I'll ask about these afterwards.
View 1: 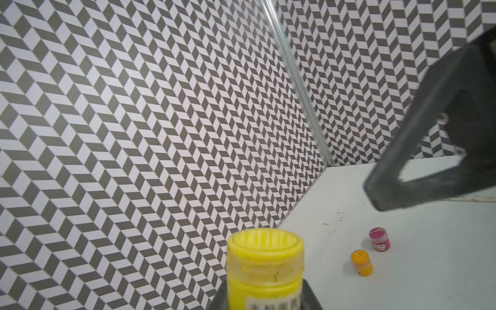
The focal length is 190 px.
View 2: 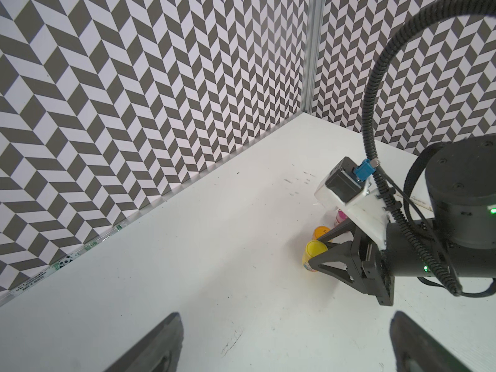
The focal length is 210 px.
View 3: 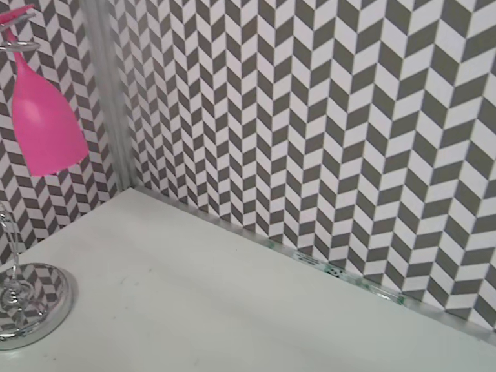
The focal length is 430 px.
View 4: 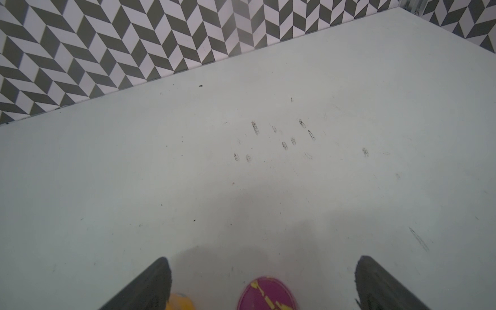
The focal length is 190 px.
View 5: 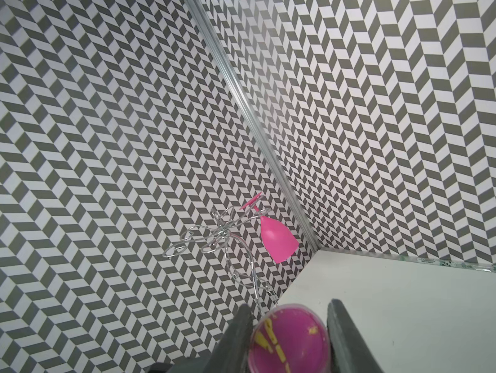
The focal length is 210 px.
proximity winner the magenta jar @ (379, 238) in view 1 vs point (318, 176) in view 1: magenta jar @ (379, 238) in view 1
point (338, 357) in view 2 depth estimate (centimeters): 24.0
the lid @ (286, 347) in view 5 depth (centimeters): 7.6
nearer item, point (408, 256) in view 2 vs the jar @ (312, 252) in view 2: point (408, 256) in view 2
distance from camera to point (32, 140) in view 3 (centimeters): 51.1
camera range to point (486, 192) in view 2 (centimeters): 11.6
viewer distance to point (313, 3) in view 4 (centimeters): 32.9
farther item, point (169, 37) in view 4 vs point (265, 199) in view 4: point (169, 37) in view 4
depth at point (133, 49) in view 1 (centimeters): 47.4
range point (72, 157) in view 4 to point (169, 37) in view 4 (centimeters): 21.8
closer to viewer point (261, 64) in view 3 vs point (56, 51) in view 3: point (261, 64) in view 3
